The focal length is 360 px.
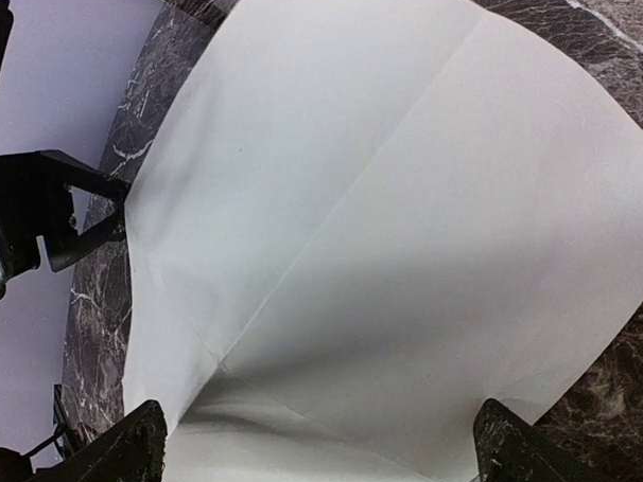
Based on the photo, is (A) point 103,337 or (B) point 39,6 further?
(B) point 39,6

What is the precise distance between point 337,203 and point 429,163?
4.5 centimetres

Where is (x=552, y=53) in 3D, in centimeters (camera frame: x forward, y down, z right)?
(11.0, -7.4, 9.1)

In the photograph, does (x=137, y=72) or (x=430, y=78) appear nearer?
(x=430, y=78)

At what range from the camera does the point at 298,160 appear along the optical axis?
184 mm

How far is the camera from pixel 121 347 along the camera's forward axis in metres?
0.29

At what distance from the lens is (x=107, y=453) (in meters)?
0.06

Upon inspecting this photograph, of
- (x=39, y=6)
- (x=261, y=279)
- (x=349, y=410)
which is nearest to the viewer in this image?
(x=349, y=410)

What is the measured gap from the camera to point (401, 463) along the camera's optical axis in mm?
116

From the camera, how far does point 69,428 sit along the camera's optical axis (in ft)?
1.28

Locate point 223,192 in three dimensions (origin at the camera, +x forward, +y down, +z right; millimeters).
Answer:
(219, -30, -61)

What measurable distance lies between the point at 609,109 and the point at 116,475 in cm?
18.4

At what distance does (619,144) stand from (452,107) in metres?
0.07

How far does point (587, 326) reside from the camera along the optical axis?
3.59 inches

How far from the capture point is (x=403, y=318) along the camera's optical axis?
132 mm

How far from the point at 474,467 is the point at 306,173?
14.9 centimetres

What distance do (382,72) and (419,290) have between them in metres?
0.10

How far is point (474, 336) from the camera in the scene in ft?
0.37

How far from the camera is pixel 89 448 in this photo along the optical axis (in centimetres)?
6.2

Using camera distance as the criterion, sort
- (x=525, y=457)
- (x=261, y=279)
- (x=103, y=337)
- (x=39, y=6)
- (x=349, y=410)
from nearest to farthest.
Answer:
(x=525, y=457)
(x=349, y=410)
(x=261, y=279)
(x=103, y=337)
(x=39, y=6)

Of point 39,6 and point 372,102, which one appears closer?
point 372,102

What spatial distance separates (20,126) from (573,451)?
646 mm

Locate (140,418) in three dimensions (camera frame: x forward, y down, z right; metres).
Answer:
(0.080, 0.047, -0.048)
